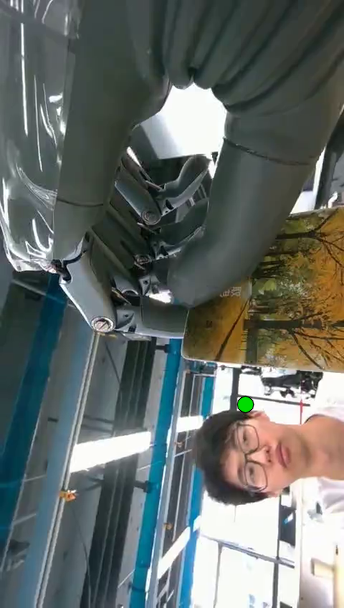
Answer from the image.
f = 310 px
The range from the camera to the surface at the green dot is 769 centimeters.
